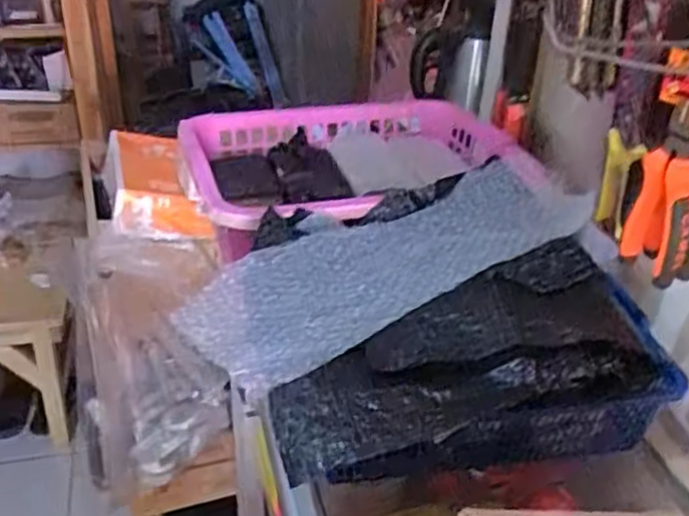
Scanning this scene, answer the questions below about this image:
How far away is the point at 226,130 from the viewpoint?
101.9 cm

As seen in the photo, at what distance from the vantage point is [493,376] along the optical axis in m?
0.59

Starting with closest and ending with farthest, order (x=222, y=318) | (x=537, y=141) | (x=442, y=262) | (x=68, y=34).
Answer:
(x=222, y=318) < (x=442, y=262) < (x=537, y=141) < (x=68, y=34)

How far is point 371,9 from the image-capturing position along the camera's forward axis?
241.4 centimetres

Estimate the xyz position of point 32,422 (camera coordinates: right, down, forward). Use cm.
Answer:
(-87.9, 46.4, 210.9)

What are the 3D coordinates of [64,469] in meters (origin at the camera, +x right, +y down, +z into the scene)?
(-0.780, 0.590, 2.084)

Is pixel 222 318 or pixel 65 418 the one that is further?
pixel 65 418

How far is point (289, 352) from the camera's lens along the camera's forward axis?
0.59m

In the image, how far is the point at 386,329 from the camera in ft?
2.02

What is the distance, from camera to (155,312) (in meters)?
1.09

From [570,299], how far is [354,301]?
186 mm

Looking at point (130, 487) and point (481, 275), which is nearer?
point (481, 275)

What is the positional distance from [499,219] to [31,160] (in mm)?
2183

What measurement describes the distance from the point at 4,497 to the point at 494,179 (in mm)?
1839

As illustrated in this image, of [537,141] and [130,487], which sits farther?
[130,487]

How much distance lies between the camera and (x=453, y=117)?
44.09 inches

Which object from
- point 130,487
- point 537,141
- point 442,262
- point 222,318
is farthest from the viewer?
point 130,487

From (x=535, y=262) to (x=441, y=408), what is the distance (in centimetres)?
19.1

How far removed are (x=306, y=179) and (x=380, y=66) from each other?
5.980ft

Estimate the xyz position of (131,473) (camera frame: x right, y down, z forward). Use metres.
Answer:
(-0.330, 0.335, 1.160)

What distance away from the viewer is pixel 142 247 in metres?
1.04

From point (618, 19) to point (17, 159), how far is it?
2.23 meters

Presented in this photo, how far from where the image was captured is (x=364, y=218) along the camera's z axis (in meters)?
0.79
